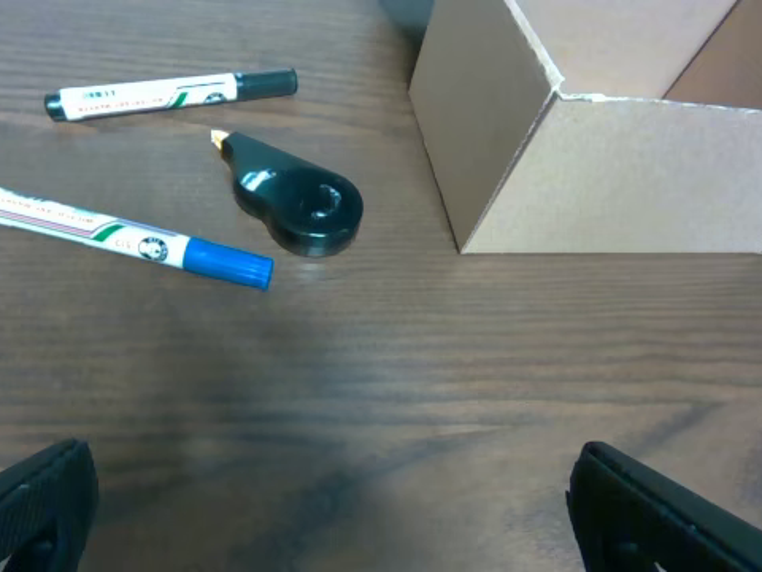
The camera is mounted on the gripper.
- From the camera's view, which way, right or left, would the smooth white cylindrical whiteboard marker at (x=76, y=104) need to slide to meet the gripper?
- right
- In pixel coordinates where y counts downward from the top row, which of the blue marker at (x=37, y=215) or the smooth white cylindrical whiteboard marker at (x=76, y=104) has the smaller y value?
- the smooth white cylindrical whiteboard marker
- For a narrow frame that holds only half the photo, right or left, which half should go in so the blue marker at (x=37, y=215) is included?
- left
